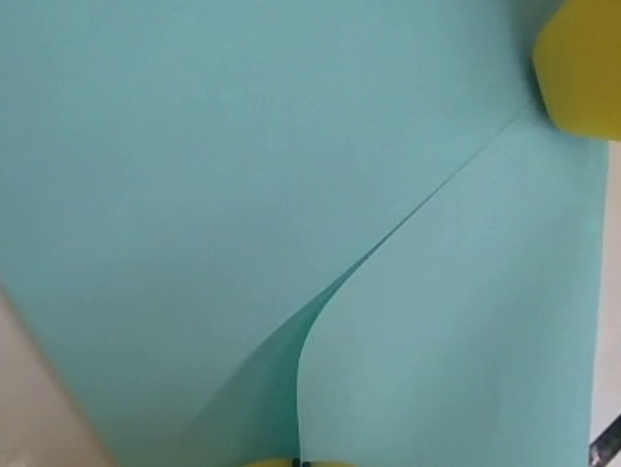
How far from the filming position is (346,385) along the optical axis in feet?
0.322

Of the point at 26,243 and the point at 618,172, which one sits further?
the point at 618,172

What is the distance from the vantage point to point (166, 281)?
0.096 meters

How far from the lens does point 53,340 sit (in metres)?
0.091

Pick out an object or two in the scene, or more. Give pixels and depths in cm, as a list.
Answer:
- sheet (188, 103): 9.9 cm

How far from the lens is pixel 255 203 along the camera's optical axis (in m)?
0.100

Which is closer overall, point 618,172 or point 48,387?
point 48,387

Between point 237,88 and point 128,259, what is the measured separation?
2.8 cm

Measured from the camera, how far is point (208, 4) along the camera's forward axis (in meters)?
0.102

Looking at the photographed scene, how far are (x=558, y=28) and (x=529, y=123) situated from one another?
0.61 inches

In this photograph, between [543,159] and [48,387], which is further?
[543,159]

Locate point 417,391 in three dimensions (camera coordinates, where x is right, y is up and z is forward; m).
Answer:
(0.015, -0.022, 0.101)

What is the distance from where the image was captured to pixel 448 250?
0.106 meters

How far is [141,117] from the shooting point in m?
0.097

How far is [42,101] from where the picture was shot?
95 millimetres

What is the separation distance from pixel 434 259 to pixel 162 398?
0.140 ft

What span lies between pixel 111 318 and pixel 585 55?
0.238 ft

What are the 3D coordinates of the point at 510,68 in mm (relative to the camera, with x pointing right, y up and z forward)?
(31, 25, 112)
